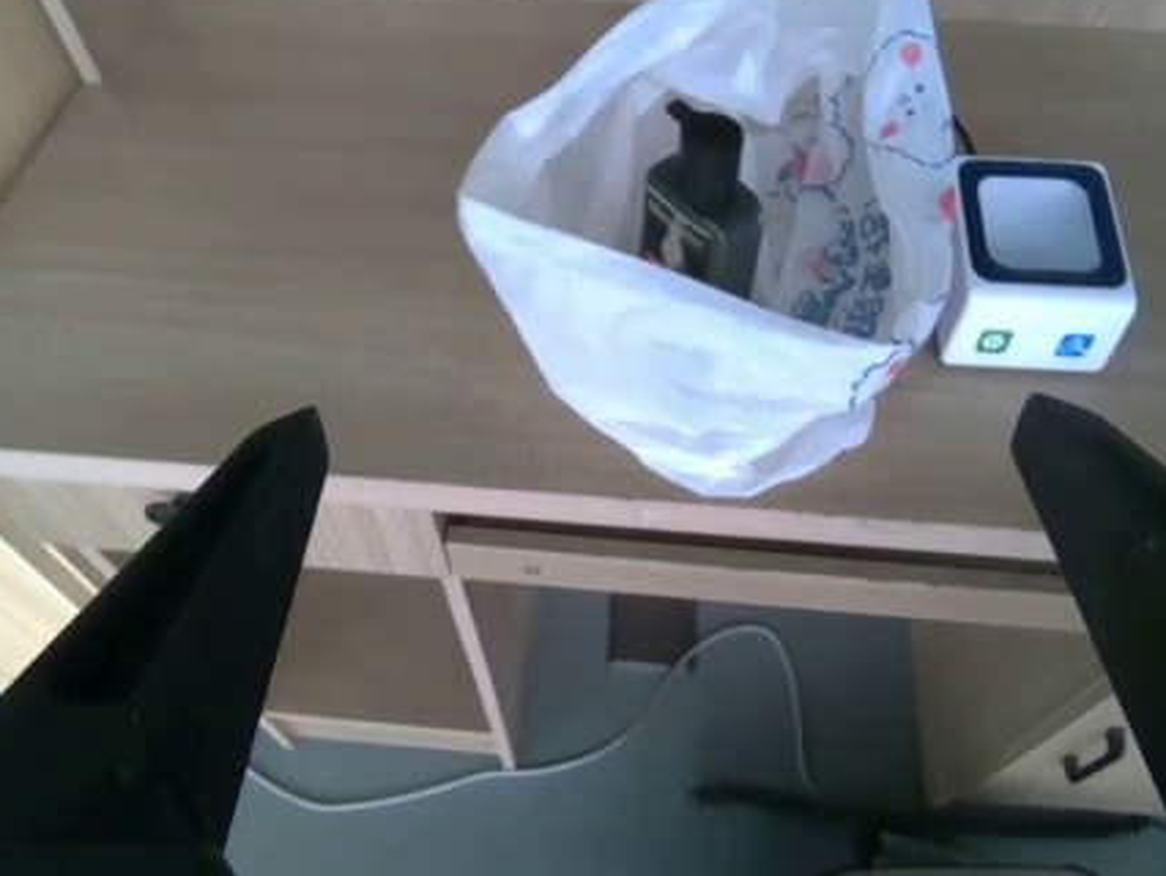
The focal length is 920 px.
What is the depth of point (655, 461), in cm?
46.3
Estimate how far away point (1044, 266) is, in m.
0.494
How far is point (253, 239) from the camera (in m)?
0.588
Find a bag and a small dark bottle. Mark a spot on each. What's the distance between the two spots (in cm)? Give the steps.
Bag: pixel (726, 384), depth ≈ 43.4 cm
Small dark bottle: pixel (702, 206), depth ≈ 45.6 cm
Difference across the image ≈ 9.2 cm
Depth difference = 45.6 - 43.4 = 2.2 cm
Total distance = sqrt(difference across the image^2 + depth difference^2) = sqrt(9.2^2 + 2.2^2) = 9.5 cm
